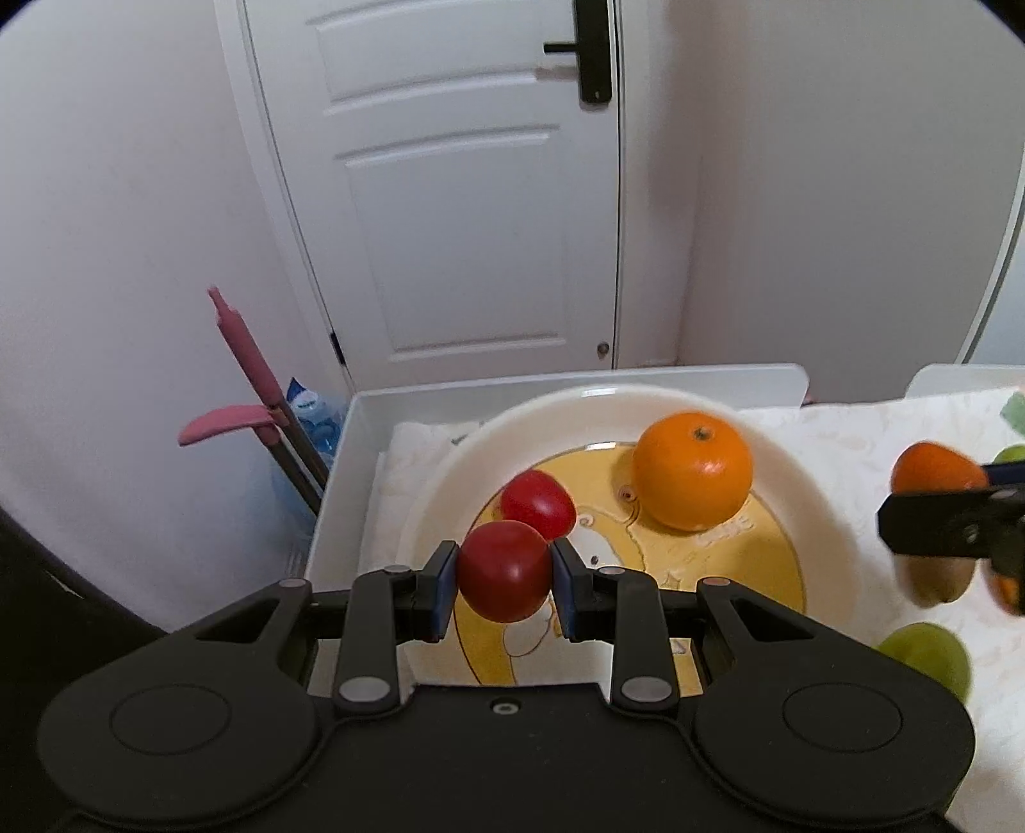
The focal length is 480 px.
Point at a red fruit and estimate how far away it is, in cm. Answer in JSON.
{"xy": [503, 568], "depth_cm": 13.2}
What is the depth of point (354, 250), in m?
1.04
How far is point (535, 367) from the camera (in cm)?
132.8
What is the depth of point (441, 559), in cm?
12.8
